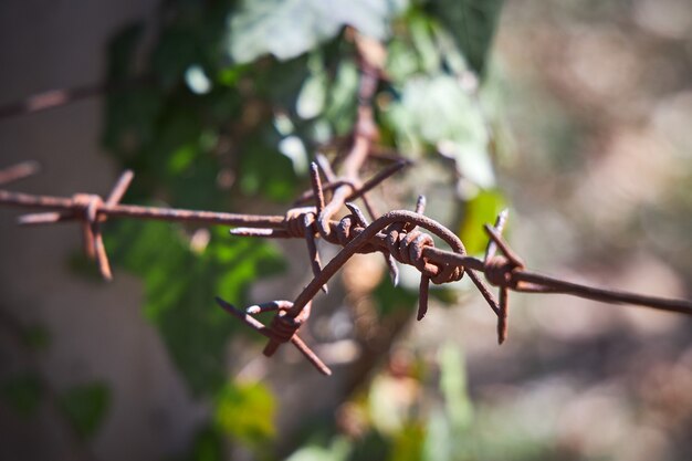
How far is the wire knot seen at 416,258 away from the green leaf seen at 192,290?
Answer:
about 8.7 inches
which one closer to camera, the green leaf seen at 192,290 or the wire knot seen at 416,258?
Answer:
the wire knot
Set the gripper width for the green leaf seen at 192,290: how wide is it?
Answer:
about 2.4 inches
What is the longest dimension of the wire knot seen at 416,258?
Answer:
about 0.9 inches
